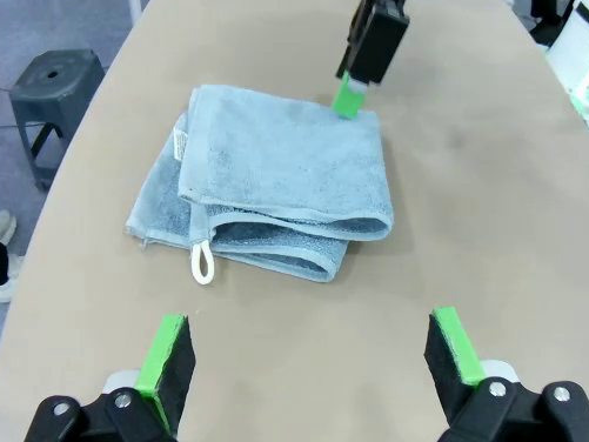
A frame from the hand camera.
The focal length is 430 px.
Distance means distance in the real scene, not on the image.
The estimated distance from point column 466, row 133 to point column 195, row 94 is 11 inches.
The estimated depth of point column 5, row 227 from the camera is 50 inches.
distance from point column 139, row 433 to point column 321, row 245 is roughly 10 inches
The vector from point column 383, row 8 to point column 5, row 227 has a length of 58 inches.
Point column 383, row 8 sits 11 inches from the camera.
